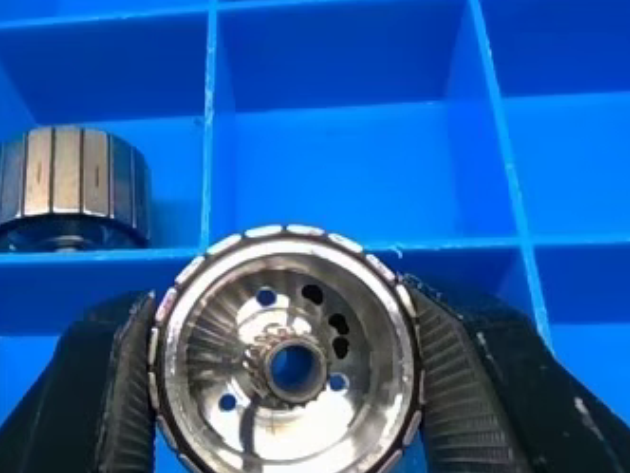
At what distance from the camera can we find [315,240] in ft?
0.348

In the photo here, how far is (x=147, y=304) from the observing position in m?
0.102

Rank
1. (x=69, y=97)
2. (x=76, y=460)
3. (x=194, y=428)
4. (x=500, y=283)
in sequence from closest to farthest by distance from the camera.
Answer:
(x=76, y=460) < (x=194, y=428) < (x=500, y=283) < (x=69, y=97)

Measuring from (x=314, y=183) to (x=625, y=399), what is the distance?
0.074 metres

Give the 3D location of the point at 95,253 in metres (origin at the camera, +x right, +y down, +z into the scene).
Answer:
(-0.037, 0.003, 0.124)

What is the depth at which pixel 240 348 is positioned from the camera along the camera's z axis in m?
0.108

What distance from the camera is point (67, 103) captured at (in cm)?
17.1

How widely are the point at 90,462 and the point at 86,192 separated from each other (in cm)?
7.8

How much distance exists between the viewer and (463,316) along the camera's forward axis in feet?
0.296

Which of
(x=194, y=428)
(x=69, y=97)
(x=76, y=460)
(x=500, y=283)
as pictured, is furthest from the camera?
(x=69, y=97)

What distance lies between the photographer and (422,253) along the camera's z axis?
0.129 m

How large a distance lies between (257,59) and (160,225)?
0.043 meters

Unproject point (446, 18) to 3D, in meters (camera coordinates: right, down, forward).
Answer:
(0.027, -0.045, 0.158)

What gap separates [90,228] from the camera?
13.7 centimetres

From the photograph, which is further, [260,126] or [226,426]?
[260,126]

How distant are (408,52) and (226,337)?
0.285 ft

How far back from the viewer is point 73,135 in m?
0.141

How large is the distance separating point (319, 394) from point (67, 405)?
0.042 metres

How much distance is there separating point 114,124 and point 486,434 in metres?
0.129

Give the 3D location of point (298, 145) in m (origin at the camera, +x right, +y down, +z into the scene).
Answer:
(-0.004, -0.021, 0.176)

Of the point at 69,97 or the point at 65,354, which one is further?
the point at 69,97

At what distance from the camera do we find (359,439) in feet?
0.346

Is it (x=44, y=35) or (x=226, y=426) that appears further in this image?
(x=44, y=35)
